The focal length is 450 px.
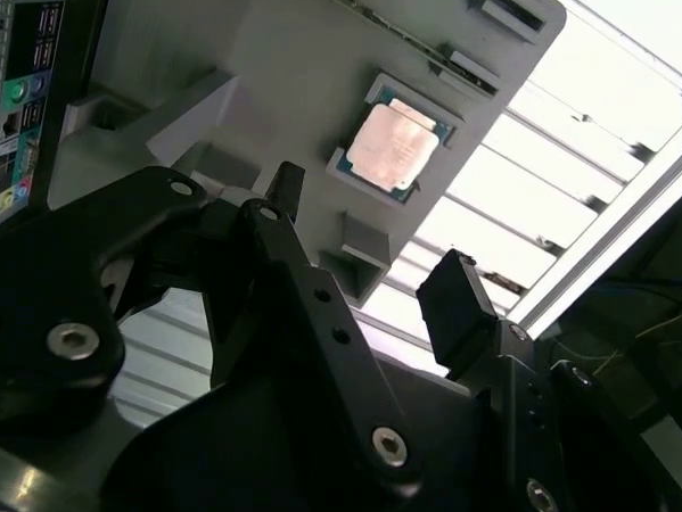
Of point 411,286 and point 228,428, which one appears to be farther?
point 411,286

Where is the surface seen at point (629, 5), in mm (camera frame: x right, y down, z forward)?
(152, -133, 233)

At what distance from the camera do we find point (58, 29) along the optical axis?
231 millimetres

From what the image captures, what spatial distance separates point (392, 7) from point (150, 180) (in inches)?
7.31

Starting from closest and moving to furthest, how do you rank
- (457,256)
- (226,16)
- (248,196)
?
(248,196) → (457,256) → (226,16)

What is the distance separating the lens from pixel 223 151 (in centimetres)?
27.5

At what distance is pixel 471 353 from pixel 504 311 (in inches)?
9.42

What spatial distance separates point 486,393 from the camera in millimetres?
95

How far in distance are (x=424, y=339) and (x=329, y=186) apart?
15.1cm

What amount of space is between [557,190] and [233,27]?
0.219 m

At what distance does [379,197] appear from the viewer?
275 mm

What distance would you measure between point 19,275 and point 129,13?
22.8 centimetres

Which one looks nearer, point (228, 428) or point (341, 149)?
point (228, 428)

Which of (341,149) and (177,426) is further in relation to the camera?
(341,149)

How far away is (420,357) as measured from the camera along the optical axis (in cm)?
36.8

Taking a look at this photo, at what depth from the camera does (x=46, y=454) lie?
5.4cm

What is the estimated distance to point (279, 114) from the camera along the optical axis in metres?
0.262

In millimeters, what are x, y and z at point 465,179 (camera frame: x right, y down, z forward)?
(79, -49, 285)

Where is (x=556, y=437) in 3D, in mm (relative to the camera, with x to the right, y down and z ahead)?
(40, 33, 83)

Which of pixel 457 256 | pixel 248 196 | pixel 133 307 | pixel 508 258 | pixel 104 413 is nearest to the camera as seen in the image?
pixel 104 413

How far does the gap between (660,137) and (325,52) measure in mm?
208

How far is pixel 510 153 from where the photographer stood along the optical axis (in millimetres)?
276

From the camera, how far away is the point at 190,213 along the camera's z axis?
0.100m
